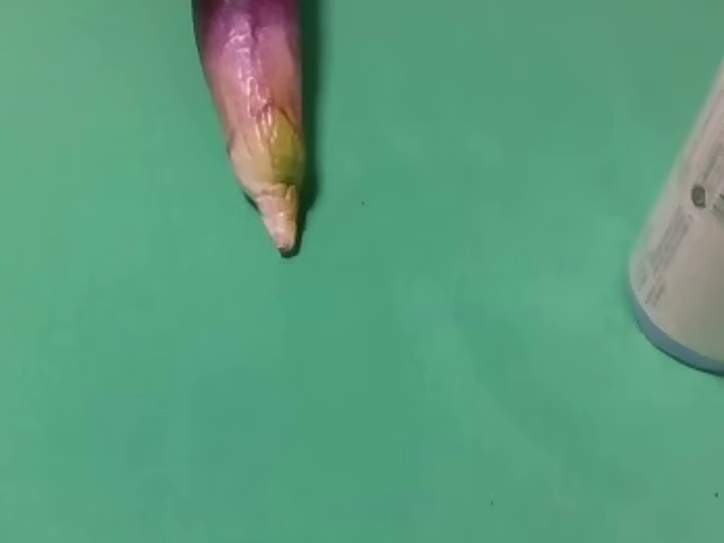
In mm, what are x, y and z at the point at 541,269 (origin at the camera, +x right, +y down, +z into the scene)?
(61, 0, 435)

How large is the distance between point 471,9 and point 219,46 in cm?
11.4

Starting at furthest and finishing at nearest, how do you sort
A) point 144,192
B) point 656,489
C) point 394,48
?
point 394,48, point 144,192, point 656,489

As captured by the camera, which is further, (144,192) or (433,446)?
(144,192)

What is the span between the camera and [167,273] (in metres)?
0.419

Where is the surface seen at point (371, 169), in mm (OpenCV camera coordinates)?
(3, -36, 454)

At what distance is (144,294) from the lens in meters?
0.413

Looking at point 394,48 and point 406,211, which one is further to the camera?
point 394,48

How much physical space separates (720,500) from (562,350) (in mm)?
67

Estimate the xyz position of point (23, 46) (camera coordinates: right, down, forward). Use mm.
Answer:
(-126, -84, 473)

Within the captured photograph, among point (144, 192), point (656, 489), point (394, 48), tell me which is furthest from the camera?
point (394, 48)

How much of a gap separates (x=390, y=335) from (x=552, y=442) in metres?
0.062

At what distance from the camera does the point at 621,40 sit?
1.658 ft

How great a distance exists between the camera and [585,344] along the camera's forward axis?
419 millimetres

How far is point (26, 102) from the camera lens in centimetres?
45.7

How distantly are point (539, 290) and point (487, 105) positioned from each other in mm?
84

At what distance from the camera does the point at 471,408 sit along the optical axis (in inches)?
15.75

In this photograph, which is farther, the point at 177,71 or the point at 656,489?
the point at 177,71

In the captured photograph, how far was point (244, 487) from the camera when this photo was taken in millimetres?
375

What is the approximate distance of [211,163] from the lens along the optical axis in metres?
0.449

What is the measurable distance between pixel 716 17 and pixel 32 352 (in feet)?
0.982

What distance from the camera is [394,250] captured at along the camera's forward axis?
1.424 feet

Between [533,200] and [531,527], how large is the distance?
0.416ft
